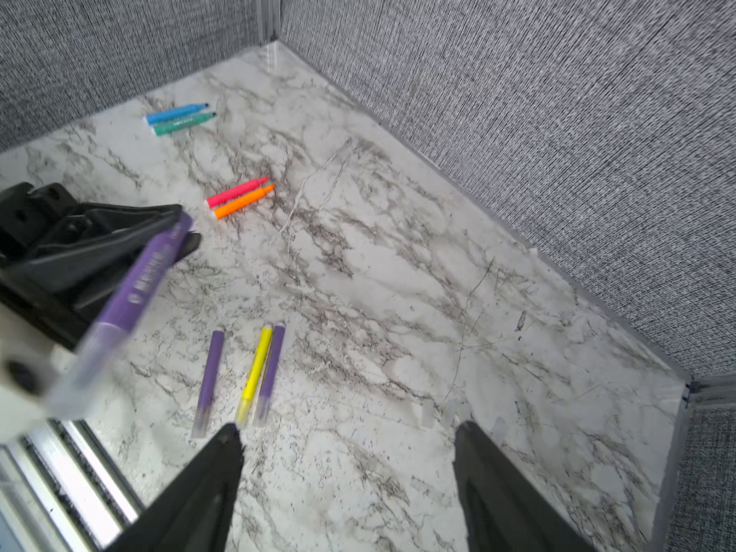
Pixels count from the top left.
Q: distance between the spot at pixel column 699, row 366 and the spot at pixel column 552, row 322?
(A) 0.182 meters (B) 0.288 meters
B
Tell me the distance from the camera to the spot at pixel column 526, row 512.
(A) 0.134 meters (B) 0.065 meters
B
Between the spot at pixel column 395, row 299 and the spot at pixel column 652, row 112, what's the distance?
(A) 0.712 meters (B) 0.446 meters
B
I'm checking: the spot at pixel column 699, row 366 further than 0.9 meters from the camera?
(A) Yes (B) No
B
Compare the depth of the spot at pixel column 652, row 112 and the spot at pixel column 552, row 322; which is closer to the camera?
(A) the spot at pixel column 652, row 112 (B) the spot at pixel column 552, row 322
A
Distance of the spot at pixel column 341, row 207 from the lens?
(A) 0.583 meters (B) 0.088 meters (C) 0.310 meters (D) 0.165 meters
A
